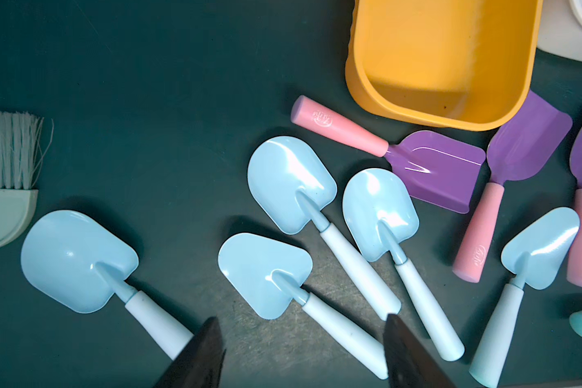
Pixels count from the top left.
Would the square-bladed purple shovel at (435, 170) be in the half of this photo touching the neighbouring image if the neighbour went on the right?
Yes

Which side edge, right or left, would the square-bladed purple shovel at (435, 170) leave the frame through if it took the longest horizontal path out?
Left

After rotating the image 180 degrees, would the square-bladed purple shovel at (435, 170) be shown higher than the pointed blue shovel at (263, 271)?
No

